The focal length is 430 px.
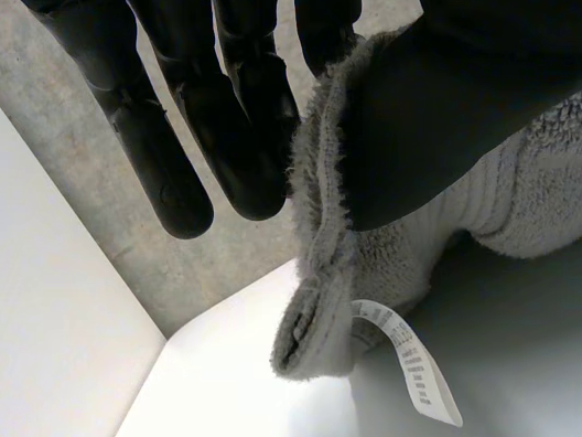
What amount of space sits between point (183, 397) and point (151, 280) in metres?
0.252

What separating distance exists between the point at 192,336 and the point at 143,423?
168 mm

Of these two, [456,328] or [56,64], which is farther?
[56,64]

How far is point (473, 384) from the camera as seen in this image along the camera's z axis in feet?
0.811

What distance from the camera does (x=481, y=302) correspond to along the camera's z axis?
0.997 ft

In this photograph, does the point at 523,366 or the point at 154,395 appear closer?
the point at 523,366

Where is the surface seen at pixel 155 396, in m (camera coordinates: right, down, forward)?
(-0.142, 0.188, 0.457)

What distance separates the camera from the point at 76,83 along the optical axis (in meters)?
0.586

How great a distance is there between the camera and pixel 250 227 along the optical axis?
0.628m

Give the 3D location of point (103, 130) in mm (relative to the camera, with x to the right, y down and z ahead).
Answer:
(-255, -119, 598)

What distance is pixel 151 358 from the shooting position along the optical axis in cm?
56.7

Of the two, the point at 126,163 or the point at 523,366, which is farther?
the point at 126,163

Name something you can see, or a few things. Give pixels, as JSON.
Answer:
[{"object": "white tag", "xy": [412, 365]}]

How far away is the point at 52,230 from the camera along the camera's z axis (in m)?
0.537

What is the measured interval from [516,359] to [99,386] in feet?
1.303

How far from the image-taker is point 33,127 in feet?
1.948

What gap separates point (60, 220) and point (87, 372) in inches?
8.40

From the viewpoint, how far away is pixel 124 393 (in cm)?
47.6
